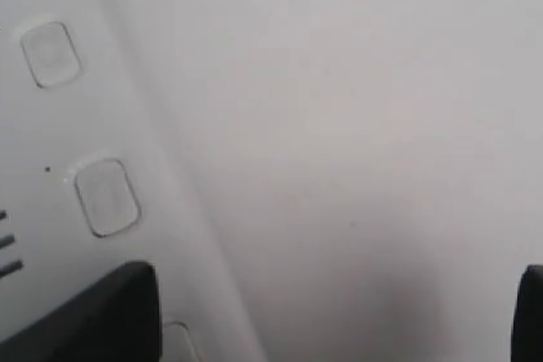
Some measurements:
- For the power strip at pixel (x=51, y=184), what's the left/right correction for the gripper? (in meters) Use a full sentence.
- Lining my fingers up with the power strip at pixel (x=51, y=184) takes a sideways move of 0.067 m to the left.
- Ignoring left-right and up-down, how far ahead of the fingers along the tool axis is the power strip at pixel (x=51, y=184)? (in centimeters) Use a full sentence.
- Moving straight along its axis, the tool tip reaches the level of the power strip at pixel (x=51, y=184) after 3.9 cm.
